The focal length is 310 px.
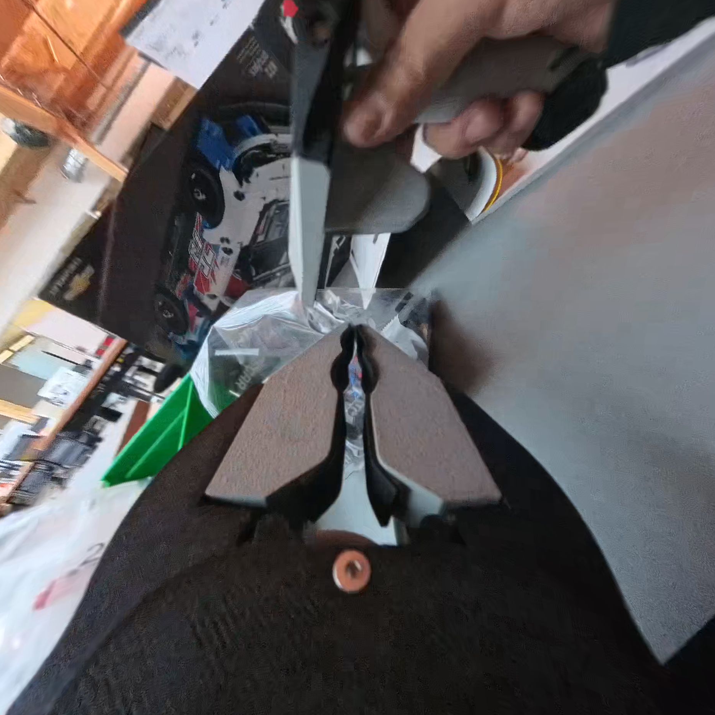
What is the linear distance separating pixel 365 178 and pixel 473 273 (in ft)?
0.590

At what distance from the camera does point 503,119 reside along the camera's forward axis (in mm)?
135

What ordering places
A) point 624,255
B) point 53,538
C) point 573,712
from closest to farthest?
point 573,712
point 624,255
point 53,538

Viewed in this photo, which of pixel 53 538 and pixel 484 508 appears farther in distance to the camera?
pixel 53 538

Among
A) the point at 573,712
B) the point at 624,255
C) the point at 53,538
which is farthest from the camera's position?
the point at 53,538

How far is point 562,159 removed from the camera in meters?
0.273

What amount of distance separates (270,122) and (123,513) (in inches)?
18.34

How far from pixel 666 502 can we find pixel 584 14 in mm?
188

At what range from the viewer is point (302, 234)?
13.4 centimetres

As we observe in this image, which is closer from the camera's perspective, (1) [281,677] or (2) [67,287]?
(1) [281,677]

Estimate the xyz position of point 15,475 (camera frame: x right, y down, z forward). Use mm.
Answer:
(-4204, 1432, 3803)

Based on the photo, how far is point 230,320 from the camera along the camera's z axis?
21.0 centimetres

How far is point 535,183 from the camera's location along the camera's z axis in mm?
283

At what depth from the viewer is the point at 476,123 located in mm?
133

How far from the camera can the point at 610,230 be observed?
0.688ft

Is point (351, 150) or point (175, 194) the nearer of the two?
point (351, 150)

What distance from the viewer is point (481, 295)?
26.2 cm

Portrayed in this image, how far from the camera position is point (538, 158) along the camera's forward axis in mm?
288

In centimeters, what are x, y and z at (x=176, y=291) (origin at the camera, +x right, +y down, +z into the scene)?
(-22.3, -8.3, 38.0)

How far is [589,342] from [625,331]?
0.017m

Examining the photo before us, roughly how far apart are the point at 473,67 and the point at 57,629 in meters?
0.389

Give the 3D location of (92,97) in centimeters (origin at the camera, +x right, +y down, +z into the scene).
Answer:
(-410.4, -403.7, 472.8)

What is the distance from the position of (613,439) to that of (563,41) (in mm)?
172
